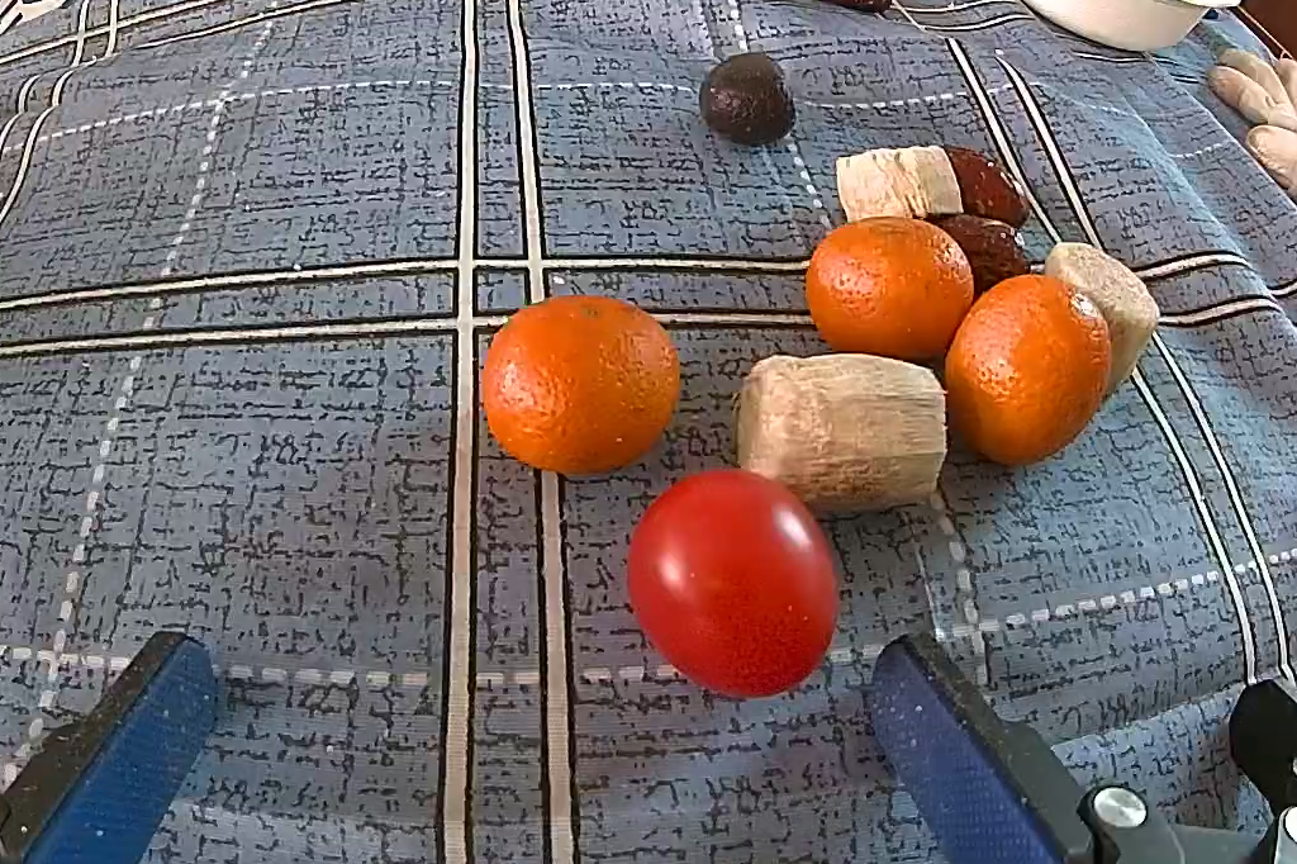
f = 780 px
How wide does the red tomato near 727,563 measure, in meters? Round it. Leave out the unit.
0.03

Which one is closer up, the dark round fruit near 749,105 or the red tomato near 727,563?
red tomato

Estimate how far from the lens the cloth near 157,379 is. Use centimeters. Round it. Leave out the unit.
15

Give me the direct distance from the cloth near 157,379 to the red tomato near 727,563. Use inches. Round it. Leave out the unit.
5

